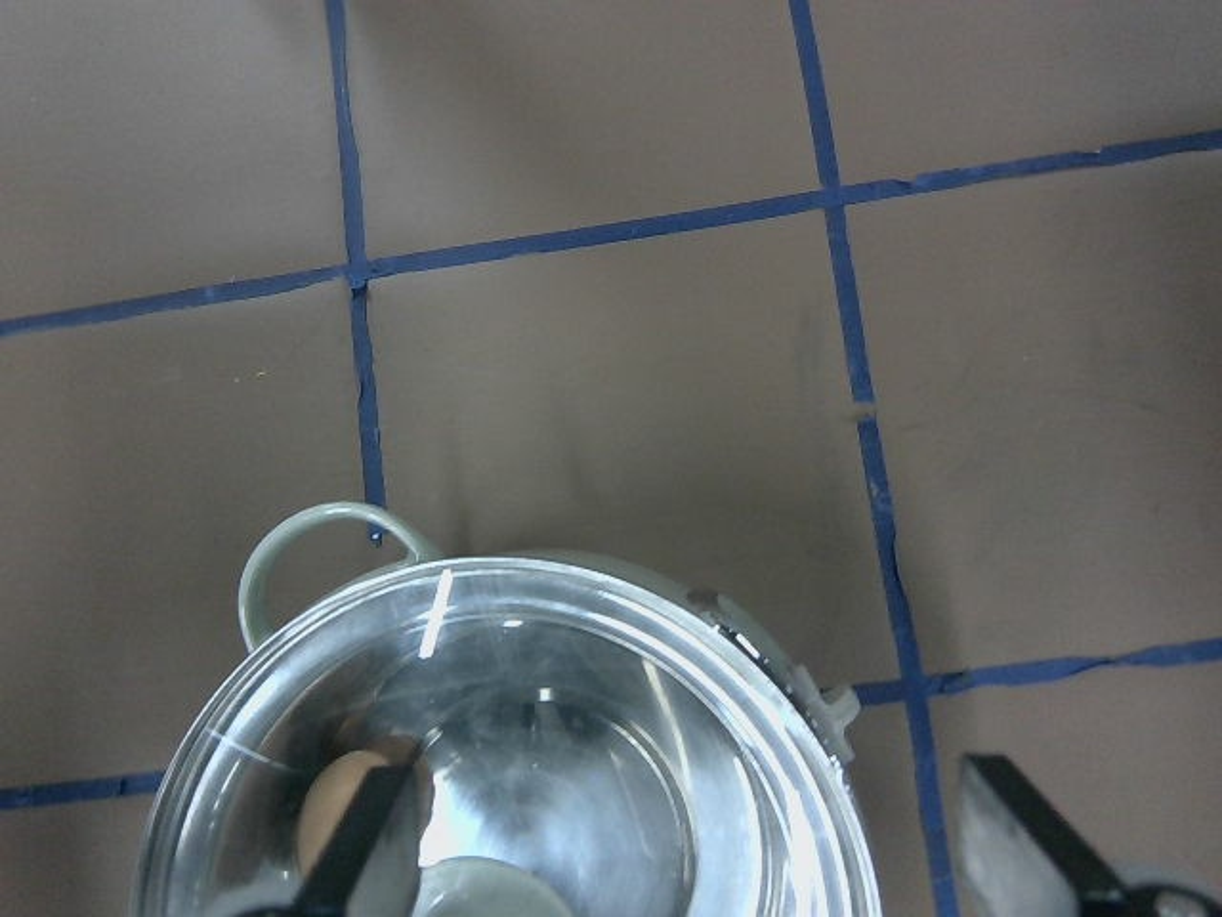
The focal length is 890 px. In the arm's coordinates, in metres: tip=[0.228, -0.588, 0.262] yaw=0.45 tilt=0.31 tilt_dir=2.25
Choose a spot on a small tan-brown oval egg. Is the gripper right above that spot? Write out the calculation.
Small tan-brown oval egg: pixel (329, 797)
Spot straight below the gripper: (684, 699)
Error right in the image ~ -0.138 m
Error up in the image ~ -0.035 m
Image right, in the arm's axes = (cos(yaw), sin(yaw)) = (cos(0.45), sin(0.45)) = (0.900, 0.435)
Image up, in the arm's axes = (-sin(yaw), cos(yaw)) = (-0.435, 0.900)
Move = error right * image right + error up * image up = -0.138 * (0.900, 0.435) + (-0.035) * (-0.435, 0.900) = (-0.109, -0.092) m
New position = tip + move = (0.228, -0.588) + (-0.109, -0.092) = (0.119, -0.680) m
Distance to move = sqrt((-0.109)**2 + (-0.092)**2) = 0.143 m
Lined up (within 0.02 m)? 0.143 >= 0.02, so no
